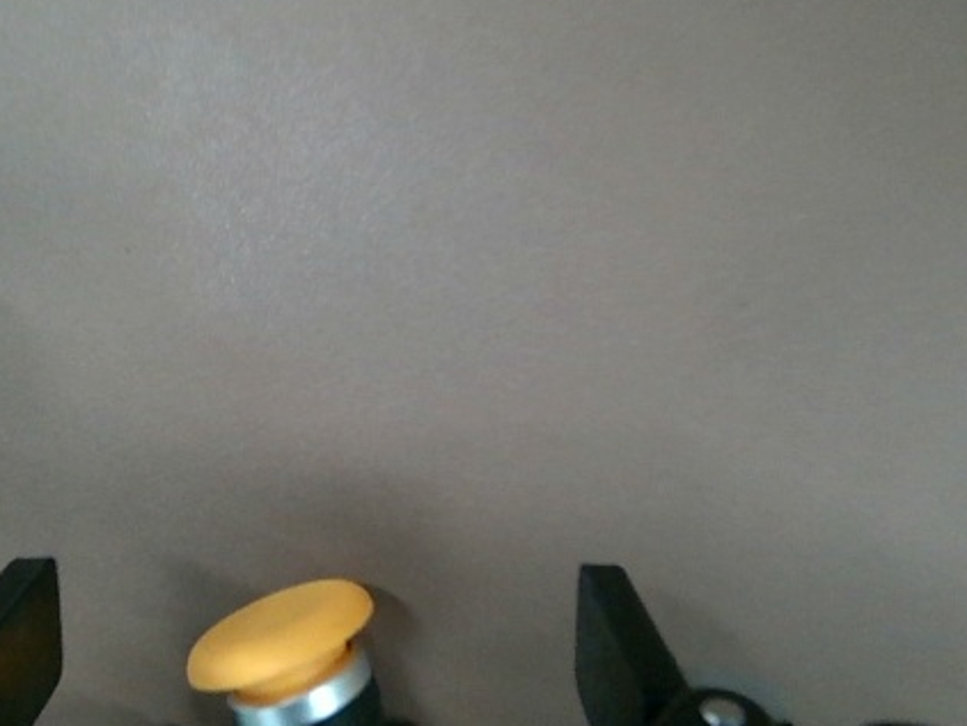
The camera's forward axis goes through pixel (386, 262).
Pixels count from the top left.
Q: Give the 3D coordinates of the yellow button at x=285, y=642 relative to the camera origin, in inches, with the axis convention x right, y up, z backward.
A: (-0.8, -2.9, -6.7)
